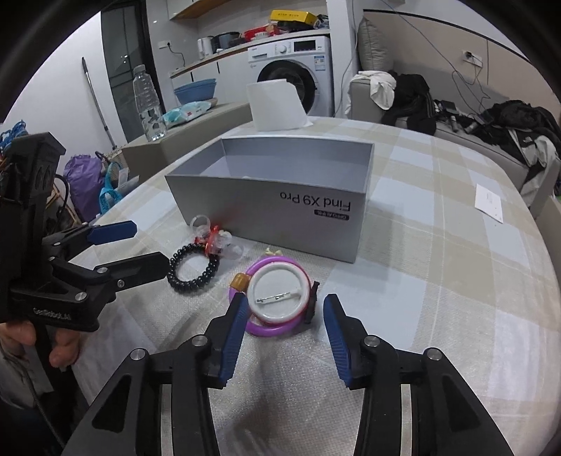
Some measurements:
From the camera's viewpoint, the closer of the spot at pixel 252,343 and the spot at pixel 219,302 is the spot at pixel 252,343.
The actual distance between the spot at pixel 231,179 and the spot at pixel 424,332 is close to 0.174 m.
In this image, the depth of the spot at pixel 424,332 is roughly 0.115 m.
Judging by eye, the spot at pixel 310,398 is 0.098 m from the camera.
A string stretched from the spot at pixel 176,333 to the spot at pixel 219,302 would measure 0.041 m.
The depth of the spot at pixel 176,333 is 0.133 m.
The straight-line distance between the spot at pixel 310,398 and the spot at pixel 252,343 is 0.050 m.
From where the picture was taken, the spot at pixel 231,179 is about 0.151 m away.
